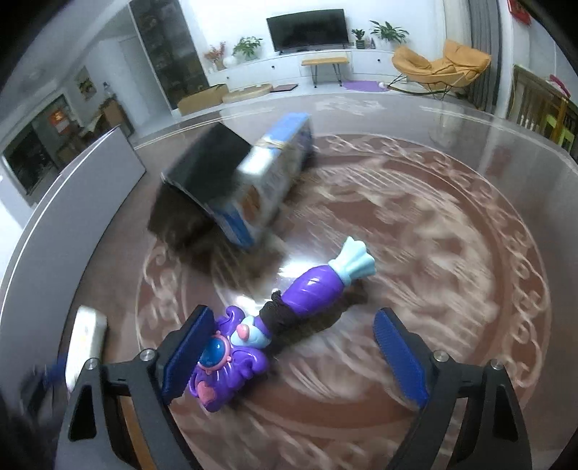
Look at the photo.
Question: Find a purple toy and give the pixel.
Answer: (289, 318)

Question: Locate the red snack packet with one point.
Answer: I'd need a view that shows the red snack packet, and this one doesn't.

